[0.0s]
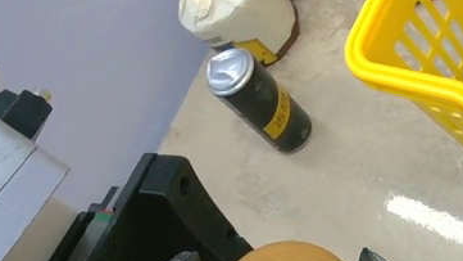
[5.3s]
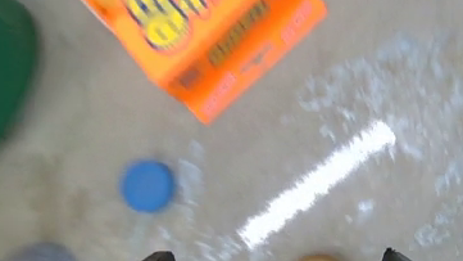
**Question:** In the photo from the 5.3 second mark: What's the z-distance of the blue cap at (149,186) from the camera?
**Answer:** Depth: 30.3 cm.

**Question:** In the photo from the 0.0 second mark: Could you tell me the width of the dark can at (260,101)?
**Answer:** 5.1 cm, roughly.

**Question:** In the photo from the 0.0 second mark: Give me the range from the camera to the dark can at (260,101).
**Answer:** I'd estimate 52.1 cm.

